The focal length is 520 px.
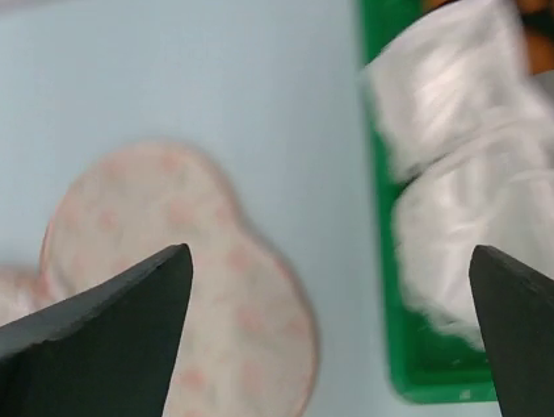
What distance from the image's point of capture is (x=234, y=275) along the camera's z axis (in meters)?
0.45

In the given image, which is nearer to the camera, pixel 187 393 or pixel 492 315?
pixel 492 315

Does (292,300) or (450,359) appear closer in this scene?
(450,359)

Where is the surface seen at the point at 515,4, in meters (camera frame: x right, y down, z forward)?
(0.183, -0.158, 0.372)

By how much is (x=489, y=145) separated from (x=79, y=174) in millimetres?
381

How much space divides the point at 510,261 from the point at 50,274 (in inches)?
18.40

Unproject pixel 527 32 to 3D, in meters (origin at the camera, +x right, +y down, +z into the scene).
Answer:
(0.190, -0.135, 0.368)

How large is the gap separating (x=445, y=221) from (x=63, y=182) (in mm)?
367

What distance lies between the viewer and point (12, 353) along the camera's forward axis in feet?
0.25

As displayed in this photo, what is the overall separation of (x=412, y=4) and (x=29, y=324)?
42.6cm

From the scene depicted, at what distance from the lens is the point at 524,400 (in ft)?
0.34

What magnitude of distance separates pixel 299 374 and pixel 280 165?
178mm

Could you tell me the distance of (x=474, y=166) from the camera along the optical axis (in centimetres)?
36.7

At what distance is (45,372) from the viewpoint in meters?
0.08

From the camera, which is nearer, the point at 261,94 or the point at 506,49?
the point at 506,49

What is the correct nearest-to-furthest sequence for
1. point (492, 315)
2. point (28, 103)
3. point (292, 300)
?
point (492, 315)
point (292, 300)
point (28, 103)

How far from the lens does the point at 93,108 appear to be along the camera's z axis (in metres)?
0.54

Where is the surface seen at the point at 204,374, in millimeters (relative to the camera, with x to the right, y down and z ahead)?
(-60, 136, 435)

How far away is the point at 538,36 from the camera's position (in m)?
0.37

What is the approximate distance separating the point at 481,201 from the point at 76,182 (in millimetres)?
375

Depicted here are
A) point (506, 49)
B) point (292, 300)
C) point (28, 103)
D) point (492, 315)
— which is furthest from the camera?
point (28, 103)

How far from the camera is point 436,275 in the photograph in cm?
35.8

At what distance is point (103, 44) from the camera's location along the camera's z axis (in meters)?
0.56
